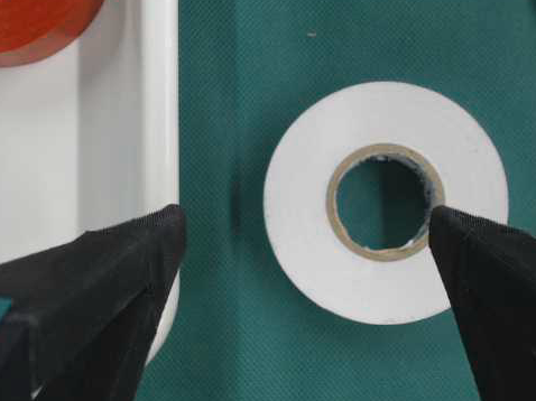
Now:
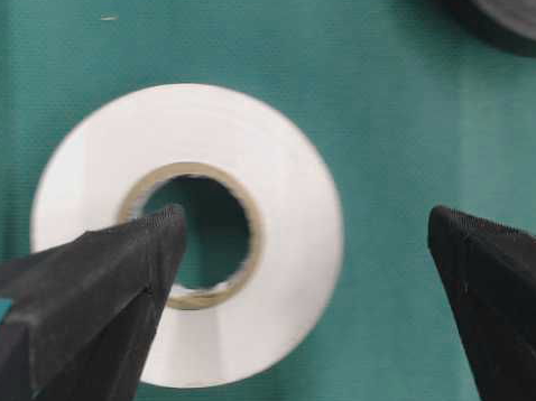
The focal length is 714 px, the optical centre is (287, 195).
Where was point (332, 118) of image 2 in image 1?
[493, 109]
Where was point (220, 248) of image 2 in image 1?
[403, 215]
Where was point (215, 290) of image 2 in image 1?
[406, 246]
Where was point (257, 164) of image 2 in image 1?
[439, 144]
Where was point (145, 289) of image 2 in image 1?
on the gripper
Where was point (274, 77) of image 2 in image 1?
[444, 78]
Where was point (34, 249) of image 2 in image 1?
[265, 212]
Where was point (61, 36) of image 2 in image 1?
[275, 50]
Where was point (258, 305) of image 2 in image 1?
hidden
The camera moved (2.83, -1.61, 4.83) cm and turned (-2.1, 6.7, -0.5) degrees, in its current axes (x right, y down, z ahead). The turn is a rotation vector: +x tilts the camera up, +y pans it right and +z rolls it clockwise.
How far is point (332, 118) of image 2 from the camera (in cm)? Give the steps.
In image 1: (493, 109)
Lens distortion: small
With the camera's turn undone = (493, 109) rotated by (2.1, -6.7, 0.5) degrees = (407, 86)
Parallax in x = 407 - 332 = 75 px
Pixels from centre = 407 - 287 = 120 px
Depth = (focal length * move right - pixels from centre * move ahead) / parallax = (714 * 2.83 - 120 * 4.83) / 75 = (2020.62 - 579.6) / 75 = 1441.02 / 75 = 19.2 cm
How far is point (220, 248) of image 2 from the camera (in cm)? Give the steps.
In image 1: (403, 215)
Lens distortion: small
With the camera's turn undone = (403, 215) rotated by (2.1, -6.7, 0.5) degrees = (318, 189)
Parallax in x = 318 - 220 = 98 px
Pixels from centre = 318 - 287 = 31 px
Depth = (focal length * move right - pixels from centre * move ahead) / parallax = (714 * 2.83 - 31 * 4.83) / 98 = (2020.62 - 149.73) / 98 = 1870.89 / 98 = 19.1 cm
